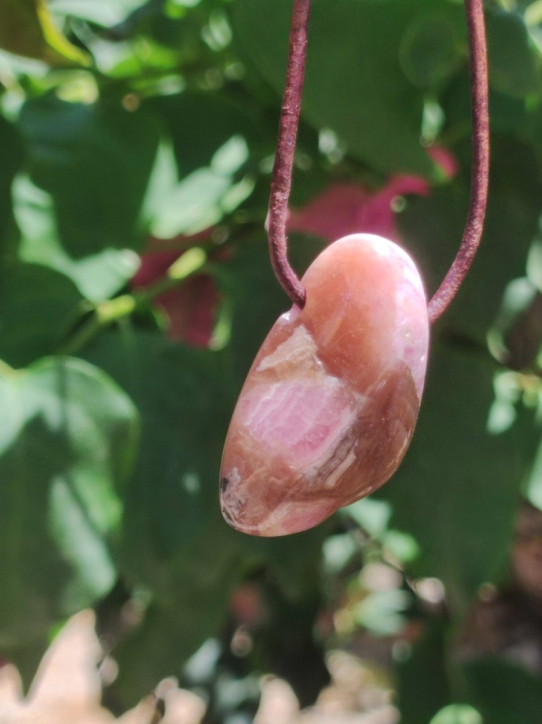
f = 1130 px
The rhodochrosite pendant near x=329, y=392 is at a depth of four inches.
